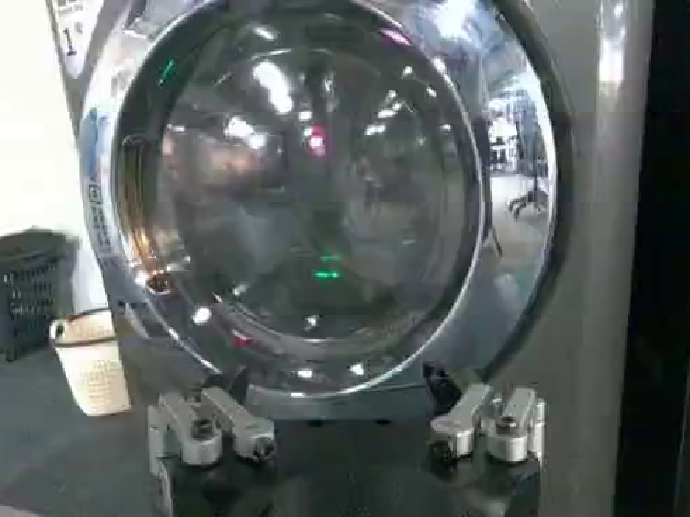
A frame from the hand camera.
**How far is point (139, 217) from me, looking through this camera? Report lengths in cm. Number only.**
58.1

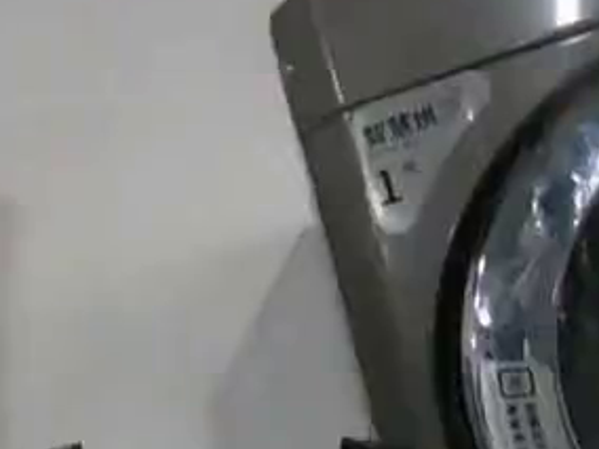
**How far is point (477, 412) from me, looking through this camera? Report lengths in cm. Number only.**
55.9

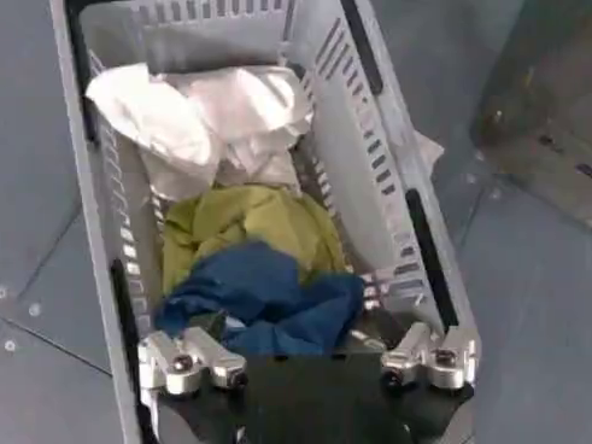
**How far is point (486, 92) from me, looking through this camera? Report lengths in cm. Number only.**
68.2

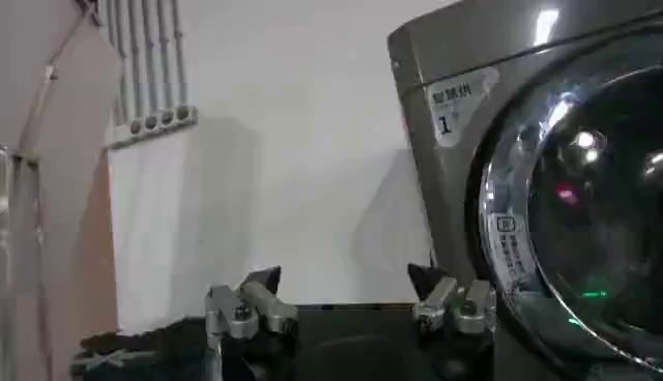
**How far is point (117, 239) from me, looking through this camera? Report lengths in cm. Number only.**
172.5

